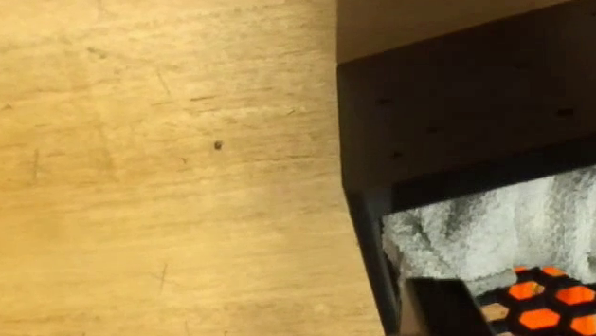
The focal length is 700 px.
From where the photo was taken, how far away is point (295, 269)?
1.202 feet

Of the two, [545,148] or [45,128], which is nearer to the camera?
[545,148]

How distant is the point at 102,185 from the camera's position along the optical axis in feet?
1.15

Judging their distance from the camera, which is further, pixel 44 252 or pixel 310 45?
pixel 44 252

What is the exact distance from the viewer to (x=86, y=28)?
0.32m

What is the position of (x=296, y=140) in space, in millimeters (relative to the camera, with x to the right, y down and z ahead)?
(-1, -13, 337)

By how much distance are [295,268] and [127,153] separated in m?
0.10

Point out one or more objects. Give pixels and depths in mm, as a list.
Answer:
- white towel (545, 215): 239 mm

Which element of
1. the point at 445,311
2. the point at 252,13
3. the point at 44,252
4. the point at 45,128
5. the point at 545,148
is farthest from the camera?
the point at 44,252

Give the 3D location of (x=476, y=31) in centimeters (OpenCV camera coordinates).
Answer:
(7.7, -5.9, 30.7)

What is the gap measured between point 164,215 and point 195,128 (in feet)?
0.17

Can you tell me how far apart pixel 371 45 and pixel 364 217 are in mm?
132

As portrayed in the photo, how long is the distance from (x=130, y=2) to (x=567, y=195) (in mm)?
201

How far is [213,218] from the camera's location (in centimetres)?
35.6

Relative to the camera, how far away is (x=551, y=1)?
307 millimetres

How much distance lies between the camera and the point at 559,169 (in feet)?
0.65

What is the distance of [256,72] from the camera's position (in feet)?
1.06

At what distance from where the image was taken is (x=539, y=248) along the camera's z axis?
0.24 metres
